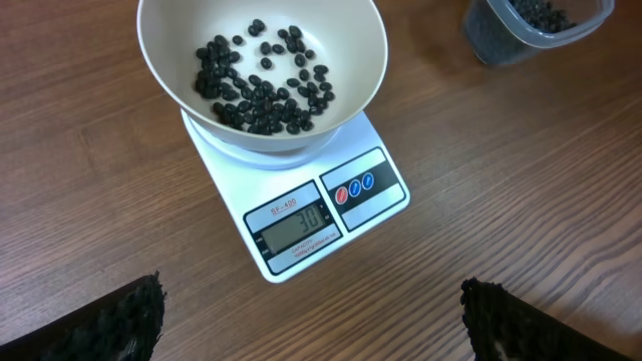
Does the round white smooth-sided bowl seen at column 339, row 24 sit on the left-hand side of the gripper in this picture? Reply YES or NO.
NO

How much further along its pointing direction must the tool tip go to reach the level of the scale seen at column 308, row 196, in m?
It's 0.172 meters.

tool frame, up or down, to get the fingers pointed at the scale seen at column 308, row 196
Shift down.

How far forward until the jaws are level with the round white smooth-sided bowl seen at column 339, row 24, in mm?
Roughly 236 millimeters.

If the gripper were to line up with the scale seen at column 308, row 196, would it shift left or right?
My answer: left.

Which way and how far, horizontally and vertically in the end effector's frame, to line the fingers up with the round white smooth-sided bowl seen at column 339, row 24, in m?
Go 0.015 meters right and 0.071 meters up.

